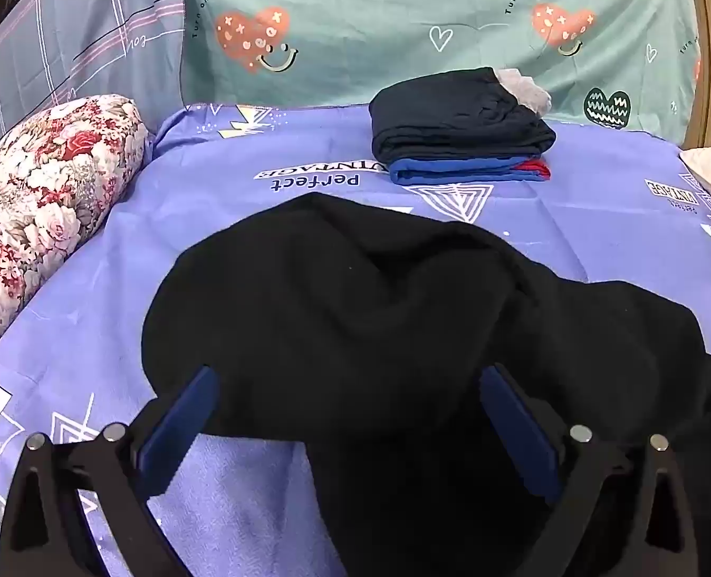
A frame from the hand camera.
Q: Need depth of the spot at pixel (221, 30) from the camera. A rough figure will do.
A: 41 cm
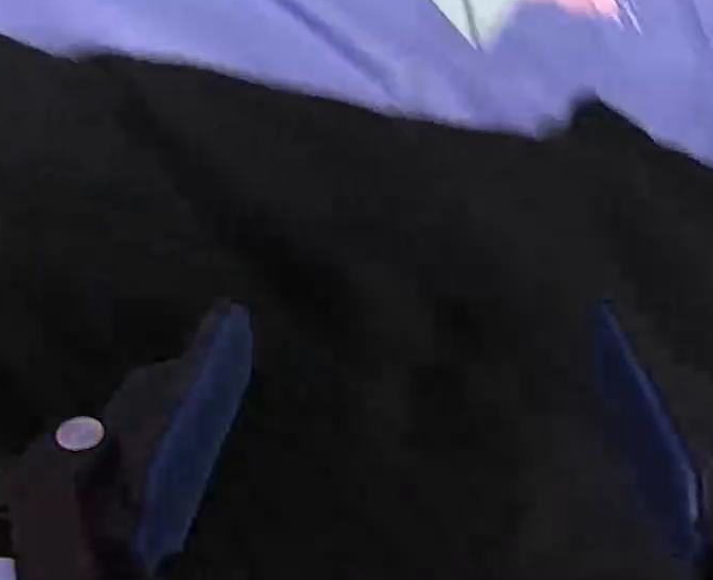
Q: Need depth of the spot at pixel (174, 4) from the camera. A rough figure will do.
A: 24 cm
